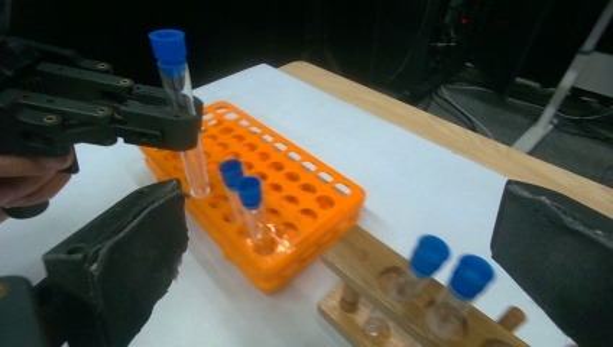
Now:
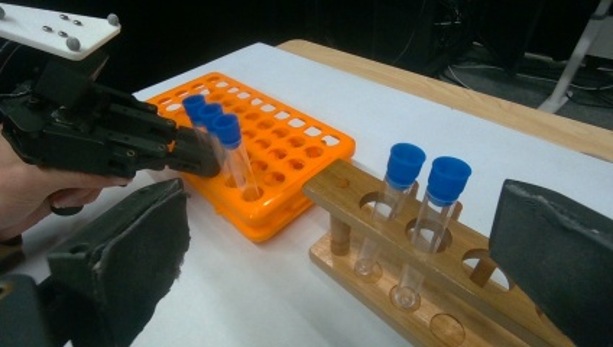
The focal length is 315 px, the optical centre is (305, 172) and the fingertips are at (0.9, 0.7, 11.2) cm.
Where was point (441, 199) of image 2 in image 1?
[461, 295]
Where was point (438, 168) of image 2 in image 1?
[461, 266]
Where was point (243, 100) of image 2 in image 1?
[253, 135]
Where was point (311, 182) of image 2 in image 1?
[328, 249]
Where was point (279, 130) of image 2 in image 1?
[291, 174]
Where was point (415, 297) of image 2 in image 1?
out of view
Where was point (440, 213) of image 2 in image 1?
[459, 304]
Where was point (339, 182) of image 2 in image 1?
[356, 253]
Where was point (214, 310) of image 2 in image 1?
out of view
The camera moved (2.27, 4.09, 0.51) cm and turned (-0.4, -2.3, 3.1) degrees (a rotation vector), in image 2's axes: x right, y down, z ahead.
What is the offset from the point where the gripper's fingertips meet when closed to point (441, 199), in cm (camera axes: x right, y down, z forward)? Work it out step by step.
In image 1: (461, 295)
Lens distortion: small
Without the rotation = (461, 295) rotated by (0.4, 2.3, -3.1) degrees = (483, 286)
Disparity in y = 286 - 199 = 87 px
Pixels from centre = 286 - 172 = 114 px
Depth = (focal length × move down - pixels from centre × move ahead) / disparity = (315 × 4.09 - 114 × 0.51) / 87 = (1288.35 - 58.14) / 87 = 1230.21 / 87 = 14.1 cm
Right of the camera = (x - centre x) × depth / focal length = (441 - 305) × 14.1 / 315 = 6.1 cm
Down from the camera = (y - centre y) × depth / focal length = (199 - 172) × 14.1 / 315 = 1.2 cm
From the fingertips = (right, down, depth) - fingertips = (6.1, 1.2, 14.1) - (0.9, 0.7, 11.2) = (5.2, 0.5, 2.9) cm
If I closed now, would that point be between the fingertips? no
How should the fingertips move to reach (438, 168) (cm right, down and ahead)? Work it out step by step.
In image 1: (461, 266)
Lens distortion: small
Without the rotation = (461, 266) rotated by (0.4, 2.3, -3.1) degrees = (482, 257)
Disparity in y = 257 - 168 = 89 px
Pixels from centre = 257 - 172 = 85 px
Depth = (focal length × move down - pixels from centre × move ahead) / disparity = (315 × 4.09 - 85 × 0.51) / 89 = (1288.35 - 43.35) / 89 = 1245 / 89 = 14.0 cm
Right of the camera = (x - centre x) × depth / focal length = (438 - 305) × 14.0 / 315 = 5.9 cm
Down from the camera = (y - centre y) × depth / focal length = (168 - 172) × 14.0 / 315 = -0.2 cm
From the fingertips = (right, down, depth) - fingertips = (5.9, -0.2, 14.0) - (0.9, 0.7, 11.2) = (5.0, -0.9, 2.8) cm
If I closed now, would that point be between the fingertips? no
